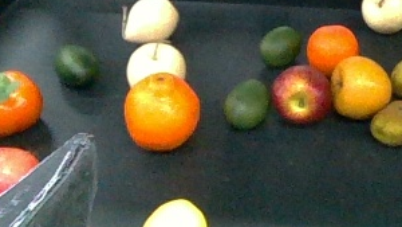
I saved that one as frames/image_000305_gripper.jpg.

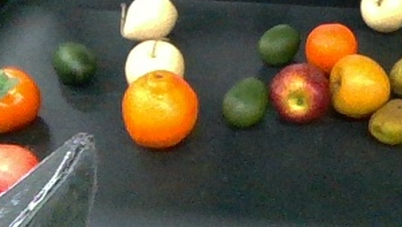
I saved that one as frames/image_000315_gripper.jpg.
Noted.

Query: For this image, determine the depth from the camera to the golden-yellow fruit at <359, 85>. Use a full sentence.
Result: Looking through the camera, the golden-yellow fruit at <359, 85> is about 714 millimeters away.
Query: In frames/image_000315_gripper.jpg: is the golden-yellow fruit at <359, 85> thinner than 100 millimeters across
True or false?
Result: true
